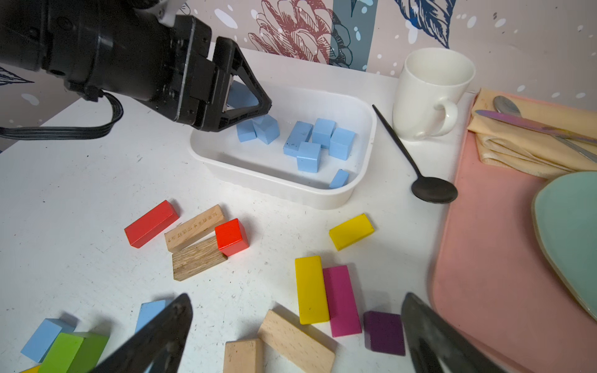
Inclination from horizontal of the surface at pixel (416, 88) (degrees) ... 85
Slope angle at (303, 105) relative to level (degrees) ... 84
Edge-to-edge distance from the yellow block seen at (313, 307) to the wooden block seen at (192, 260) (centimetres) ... 8.5
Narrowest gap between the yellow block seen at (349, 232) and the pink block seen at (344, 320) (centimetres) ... 2.1
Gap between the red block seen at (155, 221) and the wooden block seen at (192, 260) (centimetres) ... 5.0
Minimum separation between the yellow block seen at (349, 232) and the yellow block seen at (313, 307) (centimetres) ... 2.9
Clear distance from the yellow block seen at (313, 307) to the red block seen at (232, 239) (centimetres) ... 6.4
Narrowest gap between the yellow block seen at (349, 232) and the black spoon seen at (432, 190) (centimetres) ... 7.2
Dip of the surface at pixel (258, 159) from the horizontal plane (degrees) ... 1
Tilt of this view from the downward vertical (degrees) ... 33
